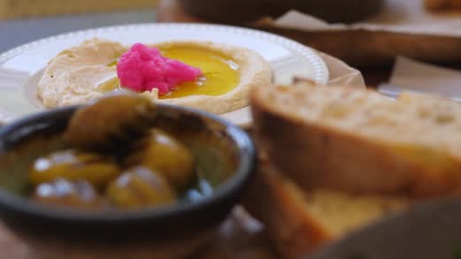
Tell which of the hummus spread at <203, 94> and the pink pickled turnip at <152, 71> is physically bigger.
The bigger one is the hummus spread.

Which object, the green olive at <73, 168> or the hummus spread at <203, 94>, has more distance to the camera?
I think the hummus spread.

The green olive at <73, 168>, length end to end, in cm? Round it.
Around 3 cm long.

